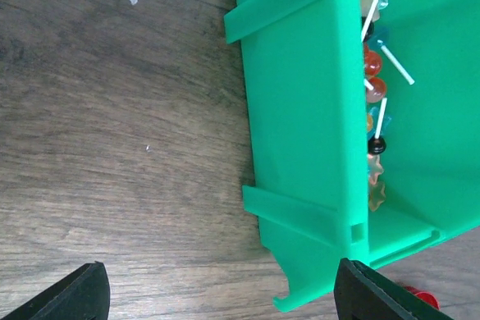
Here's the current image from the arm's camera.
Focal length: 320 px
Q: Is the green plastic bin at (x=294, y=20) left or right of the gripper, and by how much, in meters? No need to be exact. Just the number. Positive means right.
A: 0.03
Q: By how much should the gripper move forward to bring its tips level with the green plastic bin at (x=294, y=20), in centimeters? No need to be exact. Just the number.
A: 6
